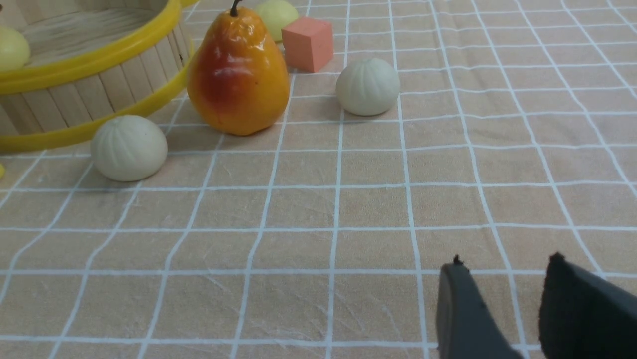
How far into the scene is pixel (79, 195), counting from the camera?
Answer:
324 mm.
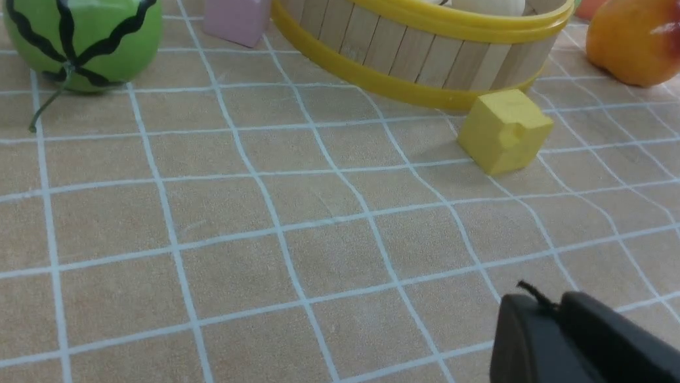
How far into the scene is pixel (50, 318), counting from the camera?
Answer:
214 mm.
